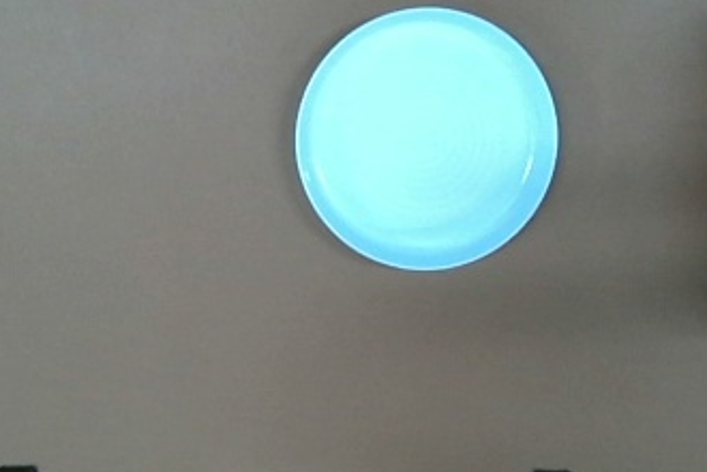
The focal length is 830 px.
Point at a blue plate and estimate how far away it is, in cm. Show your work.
Pixel: (427, 119)
Edges: (334, 232), (519, 47)
Size in pixels = √((519 − 334)² + (232 − 47)²) = 262 px
Real size ≈ 18.5 cm
Depth = focal length × real size / size in pixels = 830 × 18.5 / 262 = 58.6 cm
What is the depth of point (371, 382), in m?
0.63
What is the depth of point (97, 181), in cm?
60.8
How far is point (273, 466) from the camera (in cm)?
63.7
